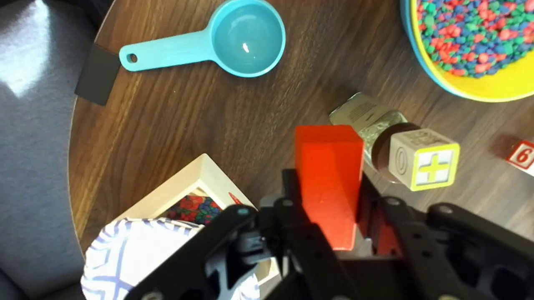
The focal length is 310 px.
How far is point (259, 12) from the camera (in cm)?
24.4
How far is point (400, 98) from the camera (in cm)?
31.5
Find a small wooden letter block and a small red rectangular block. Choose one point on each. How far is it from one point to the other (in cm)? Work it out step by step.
Small wooden letter block: pixel (423, 151), depth ≈ 18.7 cm
Small red rectangular block: pixel (328, 145), depth ≈ 14.8 cm
Offset in the image plane ≈ 6.5 cm
Depth offset = 18.7 - 14.8 = 3.9 cm
Straight-line distance = sqrt(offset in the image plane^2 + depth offset^2) = sqrt(6.5^2 + 3.9^2) = 7.6 cm
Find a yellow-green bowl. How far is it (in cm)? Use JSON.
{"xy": [505, 86], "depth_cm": 25.3}
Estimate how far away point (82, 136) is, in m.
0.290
